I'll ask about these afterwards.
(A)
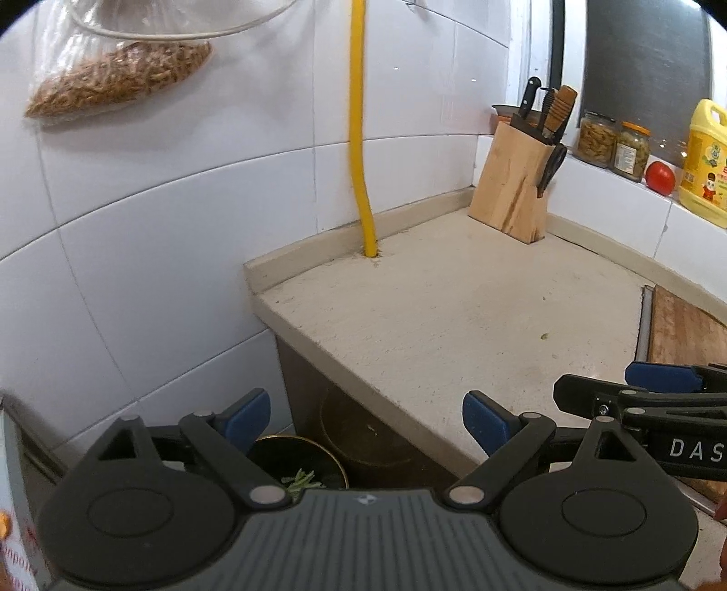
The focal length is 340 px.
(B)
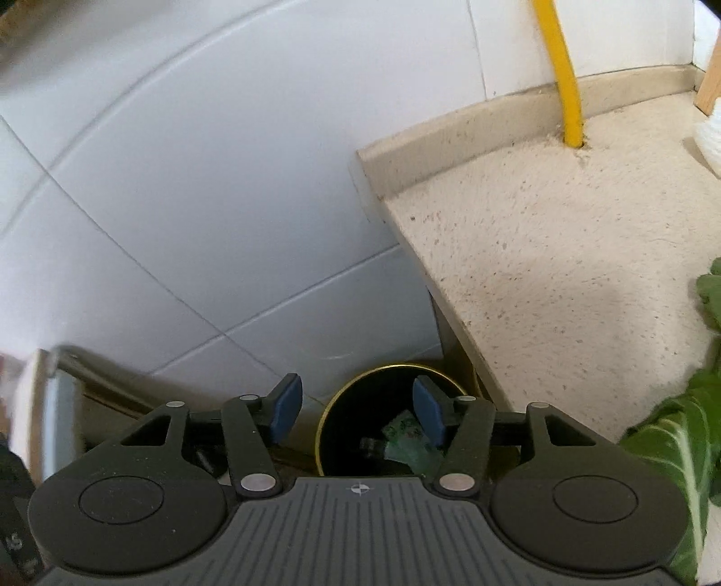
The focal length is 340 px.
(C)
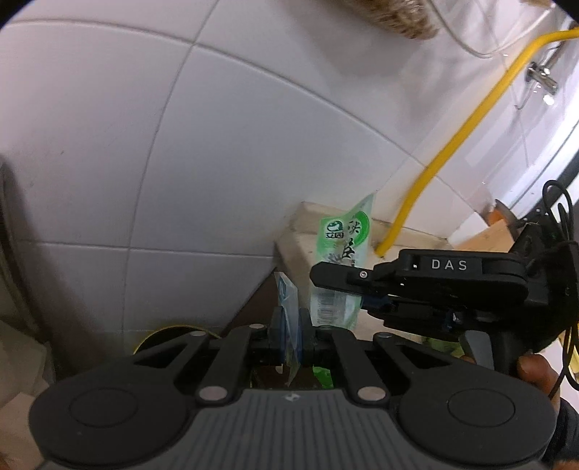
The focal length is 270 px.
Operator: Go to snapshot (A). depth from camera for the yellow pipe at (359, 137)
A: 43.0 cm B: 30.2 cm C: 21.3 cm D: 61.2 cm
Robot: A
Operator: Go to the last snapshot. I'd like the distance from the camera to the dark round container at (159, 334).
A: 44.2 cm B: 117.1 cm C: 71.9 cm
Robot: A
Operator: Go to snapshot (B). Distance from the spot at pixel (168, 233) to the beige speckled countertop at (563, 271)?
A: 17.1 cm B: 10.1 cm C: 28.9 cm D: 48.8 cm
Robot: C
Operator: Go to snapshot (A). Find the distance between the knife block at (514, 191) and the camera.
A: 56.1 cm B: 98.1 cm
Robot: A
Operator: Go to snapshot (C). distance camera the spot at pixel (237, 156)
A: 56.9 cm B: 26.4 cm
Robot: B
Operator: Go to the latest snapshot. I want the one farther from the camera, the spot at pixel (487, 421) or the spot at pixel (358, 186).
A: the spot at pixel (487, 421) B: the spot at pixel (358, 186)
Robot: B
